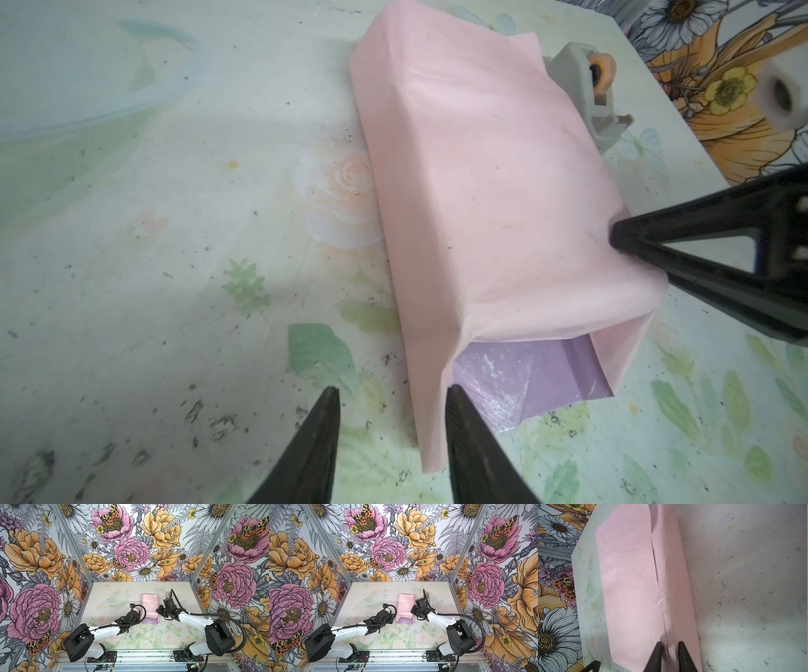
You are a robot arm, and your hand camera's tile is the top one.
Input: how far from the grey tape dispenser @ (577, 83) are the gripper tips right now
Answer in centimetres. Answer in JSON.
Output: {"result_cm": 37.7}
